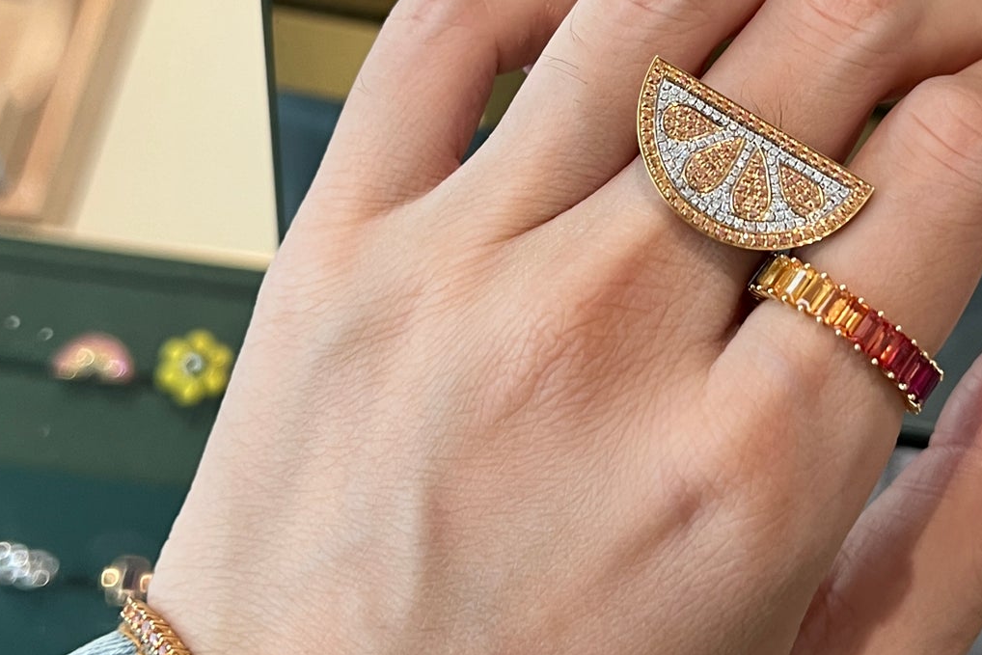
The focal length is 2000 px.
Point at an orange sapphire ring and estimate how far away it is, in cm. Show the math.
Location: (738, 169)
Edge pixels: (638, 107), (843, 226)
Apparent span = √((843 - 638)² + (226 - 107)²) = 237 px
Real span ≈ 2.5 cm
Distance = focal length · real span / apparent span = 2000 · 2.5 / 237 = 21.1 cm
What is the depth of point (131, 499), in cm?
30.6
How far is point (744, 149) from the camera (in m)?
0.209
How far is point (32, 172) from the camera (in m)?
0.306
